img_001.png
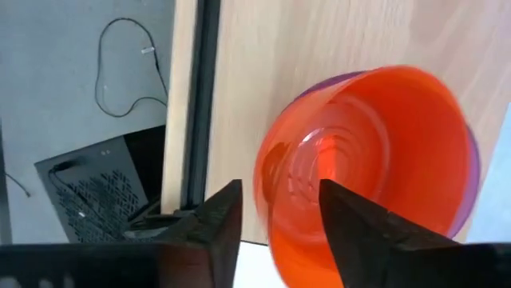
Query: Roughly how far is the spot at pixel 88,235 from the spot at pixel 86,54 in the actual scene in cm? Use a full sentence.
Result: The distance from the spot at pixel 88,235 to the spot at pixel 86,54 is 84.9 centimetres.
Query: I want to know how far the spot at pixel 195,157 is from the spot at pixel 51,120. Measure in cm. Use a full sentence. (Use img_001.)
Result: The real-world distance between the spot at pixel 195,157 and the spot at pixel 51,120 is approximately 130.9 centimetres.
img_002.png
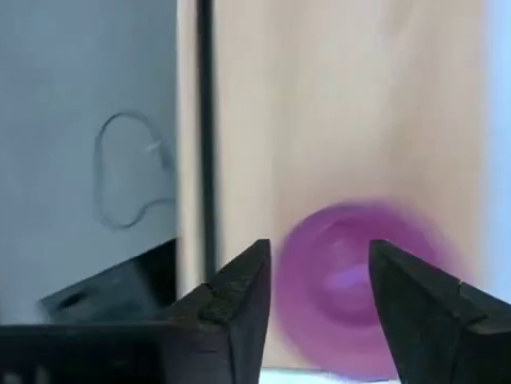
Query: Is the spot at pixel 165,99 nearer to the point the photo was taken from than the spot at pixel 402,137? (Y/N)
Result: N.
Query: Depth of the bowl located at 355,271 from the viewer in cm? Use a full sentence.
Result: In this image, the depth of the bowl located at 355,271 is roughly 24.6 centimetres.
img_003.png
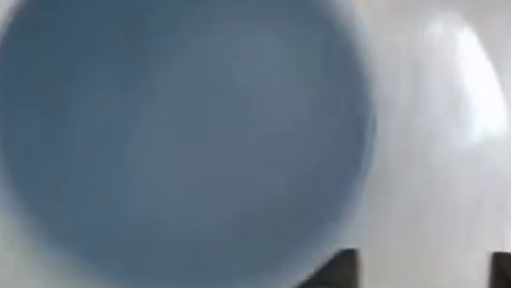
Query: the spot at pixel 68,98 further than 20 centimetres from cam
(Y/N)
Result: Y.
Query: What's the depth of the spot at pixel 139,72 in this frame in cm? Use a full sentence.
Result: From where the picture was taken, the spot at pixel 139,72 is about 29.5 centimetres away.
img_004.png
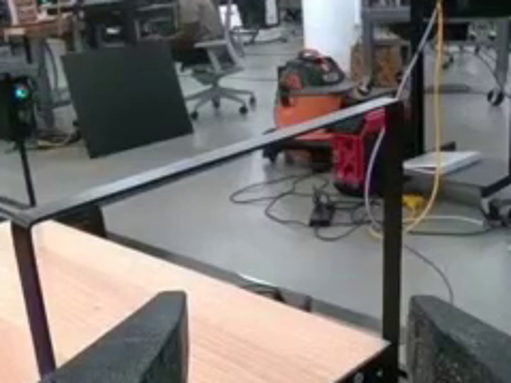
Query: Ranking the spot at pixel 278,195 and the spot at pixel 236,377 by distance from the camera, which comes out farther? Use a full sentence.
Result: As for the spot at pixel 278,195 and the spot at pixel 236,377, the farther away is the spot at pixel 278,195.
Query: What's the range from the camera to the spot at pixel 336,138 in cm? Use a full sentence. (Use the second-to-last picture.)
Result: The depth of the spot at pixel 336,138 is 28.3 centimetres.
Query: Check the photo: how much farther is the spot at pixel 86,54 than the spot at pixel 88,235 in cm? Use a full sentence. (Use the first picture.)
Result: Compared with the spot at pixel 88,235, the spot at pixel 86,54 is farther from the lens by 49.4 centimetres.
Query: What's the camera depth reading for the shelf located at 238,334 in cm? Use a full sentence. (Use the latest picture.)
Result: The shelf located at 238,334 is at a depth of 41.3 centimetres.
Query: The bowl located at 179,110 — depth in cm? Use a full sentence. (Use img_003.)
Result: From the lens, the bowl located at 179,110 is about 29.7 centimetres away.
